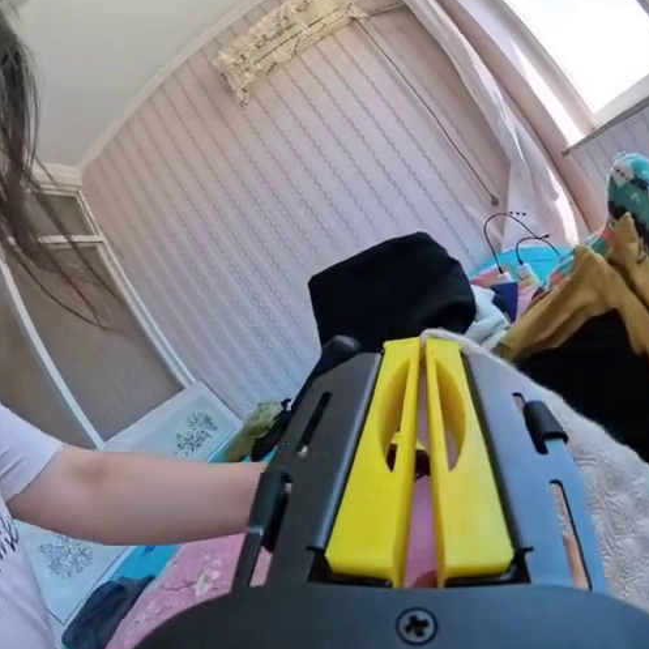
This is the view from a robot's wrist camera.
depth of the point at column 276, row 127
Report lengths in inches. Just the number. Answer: 104.1
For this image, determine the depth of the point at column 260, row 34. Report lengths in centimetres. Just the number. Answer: 236.3
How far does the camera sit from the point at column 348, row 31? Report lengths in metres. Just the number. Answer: 2.374
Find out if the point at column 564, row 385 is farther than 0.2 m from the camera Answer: Yes
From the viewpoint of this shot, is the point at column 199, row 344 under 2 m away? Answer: No
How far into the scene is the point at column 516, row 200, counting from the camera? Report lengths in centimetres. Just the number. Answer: 215.9
